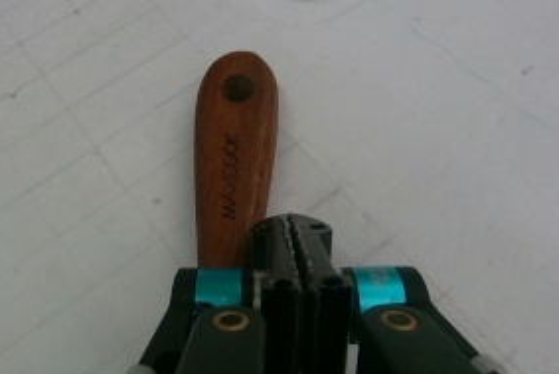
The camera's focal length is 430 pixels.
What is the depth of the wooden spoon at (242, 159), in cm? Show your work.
Real span ≈ 2.2 cm
Endpoints: (194, 159), (273, 159)
Apparent span = 273 - 194 = 79 px
Depth = focal length · real span / apparent span = 430 · 2.2 / 79 = 12.0 cm
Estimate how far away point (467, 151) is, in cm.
11.7
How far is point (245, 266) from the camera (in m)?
0.10
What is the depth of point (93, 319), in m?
0.11
